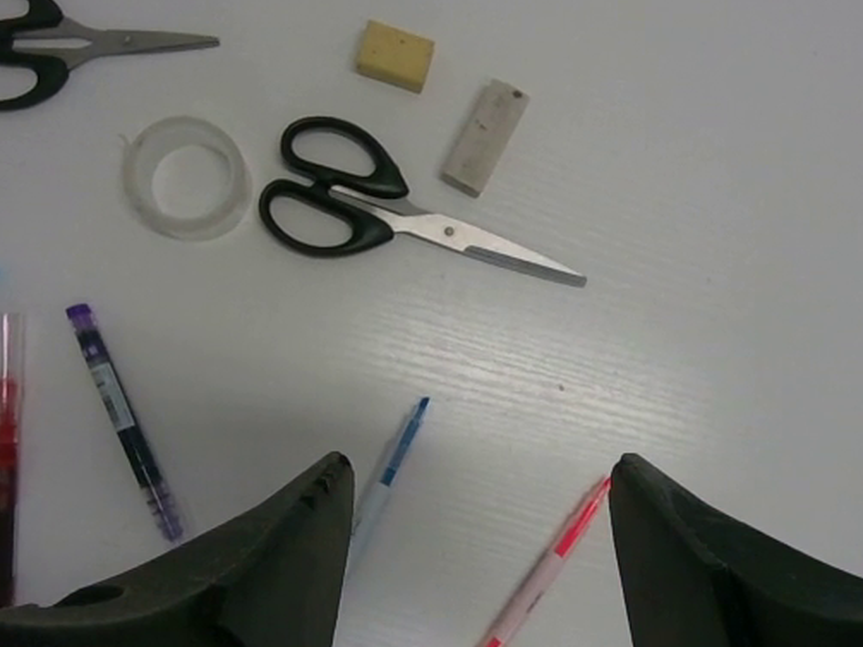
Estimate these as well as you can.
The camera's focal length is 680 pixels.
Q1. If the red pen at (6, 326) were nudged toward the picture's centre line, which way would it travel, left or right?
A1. right

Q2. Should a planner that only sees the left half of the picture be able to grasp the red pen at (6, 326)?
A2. yes

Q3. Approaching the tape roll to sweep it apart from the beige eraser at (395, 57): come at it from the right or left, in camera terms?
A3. right

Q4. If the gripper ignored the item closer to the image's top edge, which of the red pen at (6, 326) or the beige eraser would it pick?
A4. the red pen

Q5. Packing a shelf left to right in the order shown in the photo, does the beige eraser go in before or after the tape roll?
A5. after

